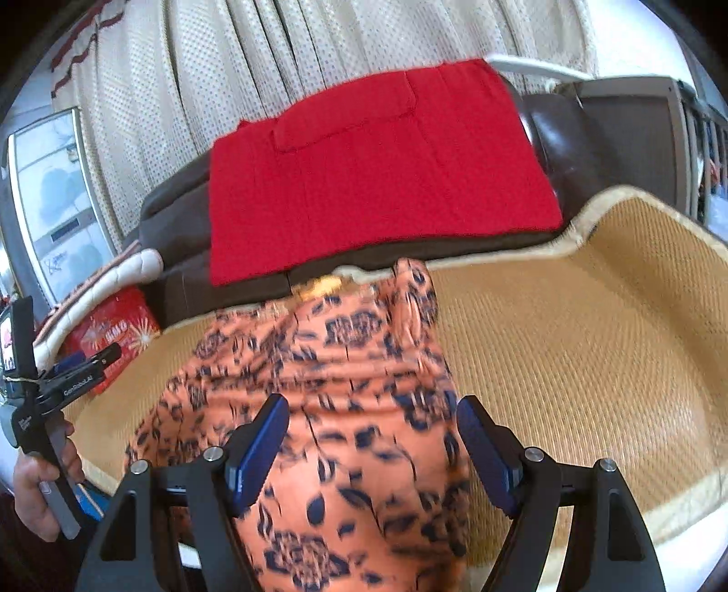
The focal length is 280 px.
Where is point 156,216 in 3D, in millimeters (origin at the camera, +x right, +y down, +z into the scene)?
(-786, -383, 770)

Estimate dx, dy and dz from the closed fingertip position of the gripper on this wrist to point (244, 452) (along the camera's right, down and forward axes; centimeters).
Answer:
(-3.8, 0.3, -5.8)

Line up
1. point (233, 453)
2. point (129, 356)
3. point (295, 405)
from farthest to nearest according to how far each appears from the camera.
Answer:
point (129, 356) → point (295, 405) → point (233, 453)

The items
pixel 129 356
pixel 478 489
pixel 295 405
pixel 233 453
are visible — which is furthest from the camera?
pixel 129 356

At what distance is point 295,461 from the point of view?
23.7 cm

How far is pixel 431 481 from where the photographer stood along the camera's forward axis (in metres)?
0.194

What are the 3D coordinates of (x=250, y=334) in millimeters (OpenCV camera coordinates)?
(-198, 24, 442)

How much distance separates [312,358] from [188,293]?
574mm

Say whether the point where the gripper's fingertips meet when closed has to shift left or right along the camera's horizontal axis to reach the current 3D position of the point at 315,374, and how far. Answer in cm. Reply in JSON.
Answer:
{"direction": "left", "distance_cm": 6.0}

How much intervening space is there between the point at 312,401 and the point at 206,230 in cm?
66.8

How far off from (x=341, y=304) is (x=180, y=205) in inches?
29.36

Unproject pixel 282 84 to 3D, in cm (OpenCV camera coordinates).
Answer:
(-26.1, -70.8, 59.6)

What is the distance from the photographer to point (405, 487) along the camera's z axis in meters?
0.197

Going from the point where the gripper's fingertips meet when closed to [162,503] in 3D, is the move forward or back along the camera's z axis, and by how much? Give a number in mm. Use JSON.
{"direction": "back", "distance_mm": 74}

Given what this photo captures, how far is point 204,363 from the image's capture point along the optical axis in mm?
424

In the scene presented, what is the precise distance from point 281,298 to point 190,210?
45.5 cm

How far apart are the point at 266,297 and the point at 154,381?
13.28 inches

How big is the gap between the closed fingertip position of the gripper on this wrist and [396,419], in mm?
126

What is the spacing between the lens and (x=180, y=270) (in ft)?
2.256

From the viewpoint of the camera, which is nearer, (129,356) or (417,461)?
(417,461)

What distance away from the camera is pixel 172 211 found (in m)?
0.729

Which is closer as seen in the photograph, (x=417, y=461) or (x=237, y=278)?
(x=417, y=461)

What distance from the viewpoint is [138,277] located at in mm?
610

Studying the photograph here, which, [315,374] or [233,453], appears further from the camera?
[315,374]

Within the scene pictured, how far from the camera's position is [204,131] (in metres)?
0.695

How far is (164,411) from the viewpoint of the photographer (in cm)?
35.0

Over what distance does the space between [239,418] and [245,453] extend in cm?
27.0
